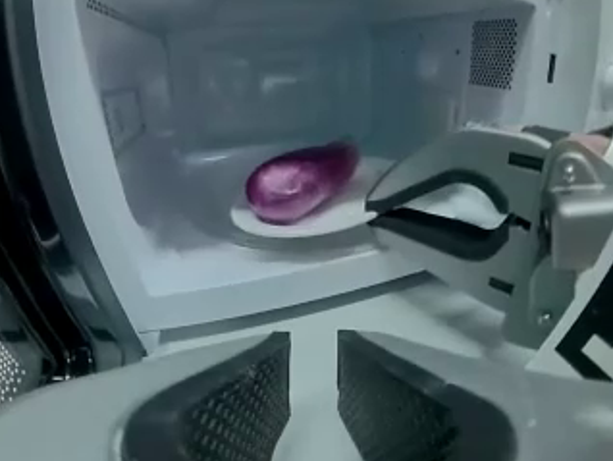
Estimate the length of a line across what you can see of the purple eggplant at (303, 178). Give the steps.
Actual size ≈ 4.1 cm
Edges: (291, 153), (318, 207)
Apparent size = sqrt((318 - 291)^2 + (207 - 153)^2) = 60 px
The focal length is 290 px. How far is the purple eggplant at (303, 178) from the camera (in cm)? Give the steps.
Depth = focal length * actual size / apparent size = 290 * 4.1 / 60 = 19.8 cm
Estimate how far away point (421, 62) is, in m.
0.301
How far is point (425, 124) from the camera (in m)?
0.313
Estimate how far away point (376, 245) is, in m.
0.207
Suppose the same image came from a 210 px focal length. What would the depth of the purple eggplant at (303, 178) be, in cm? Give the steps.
Depth = focal length * actual size / apparent size = 210 * 4.1 / 60 = 14.3 cm
